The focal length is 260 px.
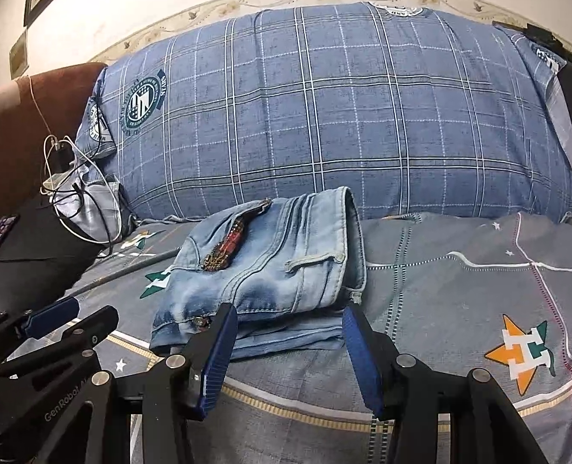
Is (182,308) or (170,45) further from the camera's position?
(170,45)

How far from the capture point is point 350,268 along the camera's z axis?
0.249m

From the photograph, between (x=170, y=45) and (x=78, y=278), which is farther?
(x=170, y=45)

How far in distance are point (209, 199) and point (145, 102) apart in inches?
11.43

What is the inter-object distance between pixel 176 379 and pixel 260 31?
572mm

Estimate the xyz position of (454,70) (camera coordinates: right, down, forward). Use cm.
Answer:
(31.7, -30.9, 35.6)

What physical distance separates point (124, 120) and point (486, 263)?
30.52 inches

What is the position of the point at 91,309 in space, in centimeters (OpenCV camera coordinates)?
(-30.1, 11.7, 31.6)

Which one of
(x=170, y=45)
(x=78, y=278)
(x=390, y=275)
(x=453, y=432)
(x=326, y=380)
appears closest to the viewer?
(x=453, y=432)

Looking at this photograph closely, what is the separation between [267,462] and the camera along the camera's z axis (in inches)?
5.71

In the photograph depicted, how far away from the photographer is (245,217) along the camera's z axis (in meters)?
0.304

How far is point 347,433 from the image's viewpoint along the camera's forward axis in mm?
160

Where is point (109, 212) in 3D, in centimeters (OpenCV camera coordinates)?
(-40.1, -4.8, 50.5)

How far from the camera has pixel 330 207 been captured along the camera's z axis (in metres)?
0.287

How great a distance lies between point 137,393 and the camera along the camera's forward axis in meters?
0.061

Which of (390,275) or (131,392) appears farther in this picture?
(390,275)

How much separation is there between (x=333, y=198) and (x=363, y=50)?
1.069 ft

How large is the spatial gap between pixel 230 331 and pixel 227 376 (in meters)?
0.149

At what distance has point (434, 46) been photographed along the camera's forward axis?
355 millimetres

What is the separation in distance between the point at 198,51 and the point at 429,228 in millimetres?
571

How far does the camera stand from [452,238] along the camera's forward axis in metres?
0.345

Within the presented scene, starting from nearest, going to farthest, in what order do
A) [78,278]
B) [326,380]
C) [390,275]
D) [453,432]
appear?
[453,432], [326,380], [390,275], [78,278]

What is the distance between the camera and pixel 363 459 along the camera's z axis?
13.8 cm
